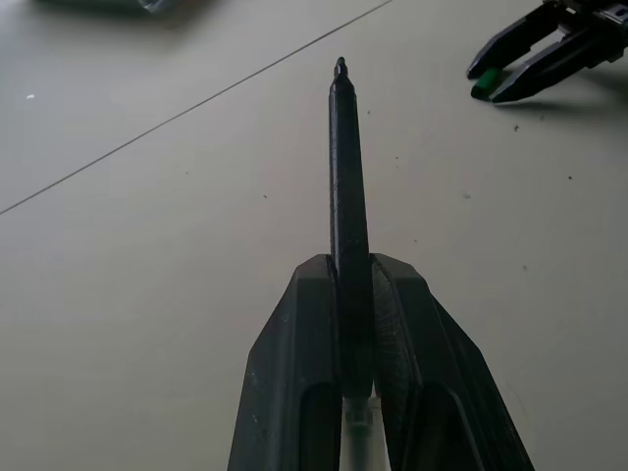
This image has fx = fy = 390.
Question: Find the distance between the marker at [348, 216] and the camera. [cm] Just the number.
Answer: 9.4

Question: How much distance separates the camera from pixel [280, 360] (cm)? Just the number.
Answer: 6.3

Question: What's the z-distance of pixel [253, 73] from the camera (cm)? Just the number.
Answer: 29.7

